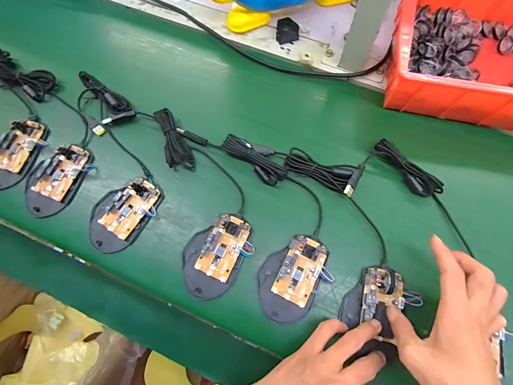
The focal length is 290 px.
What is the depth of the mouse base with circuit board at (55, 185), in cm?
40.8
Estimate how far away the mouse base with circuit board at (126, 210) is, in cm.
38.8
